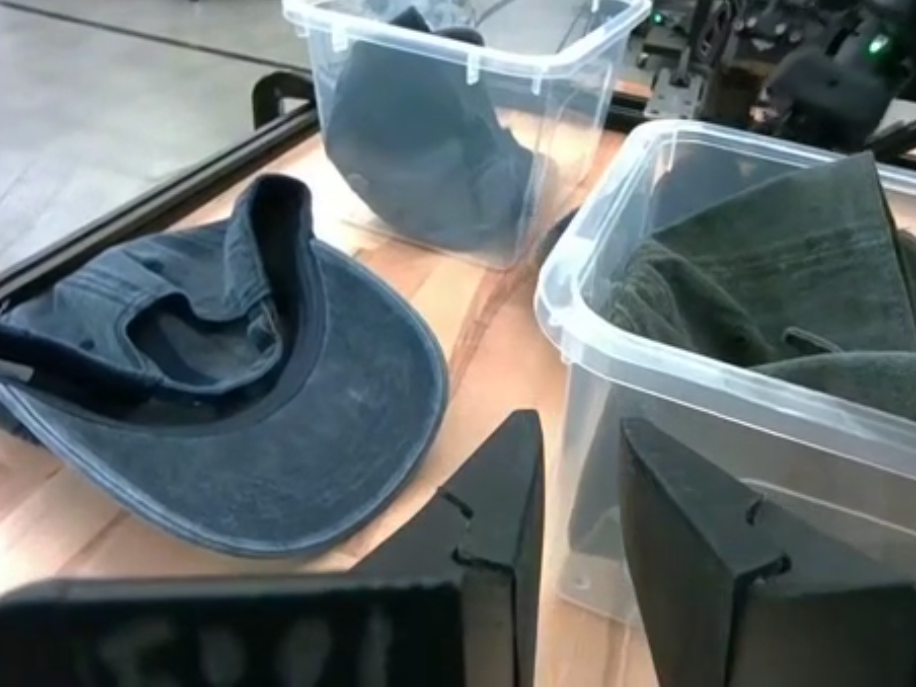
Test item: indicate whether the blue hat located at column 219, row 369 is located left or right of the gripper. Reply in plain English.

In the photo, the blue hat located at column 219, row 369 is found to the left of the gripper.

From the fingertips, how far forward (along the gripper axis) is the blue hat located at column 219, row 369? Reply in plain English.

The forward offset of the blue hat located at column 219, row 369 from the gripper's fingertips along the approach axis is 8.7 inches.

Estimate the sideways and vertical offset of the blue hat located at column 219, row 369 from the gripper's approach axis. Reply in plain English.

To center the blue hat located at column 219, row 369 on the tool axis, the gripper moves 6.9 inches to the left and 3.3 inches down.

